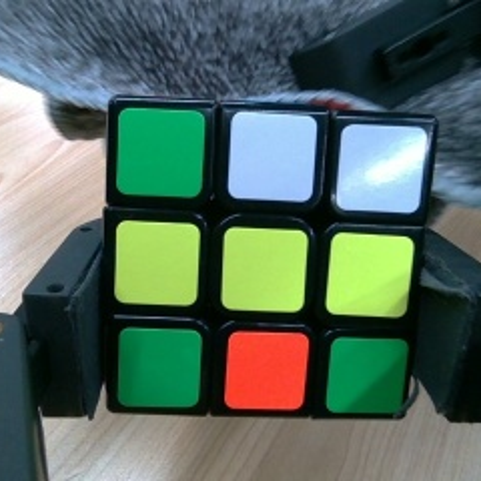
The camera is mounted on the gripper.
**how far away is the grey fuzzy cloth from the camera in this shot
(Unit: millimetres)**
110

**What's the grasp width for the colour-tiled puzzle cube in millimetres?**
60

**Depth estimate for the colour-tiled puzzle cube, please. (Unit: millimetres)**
82

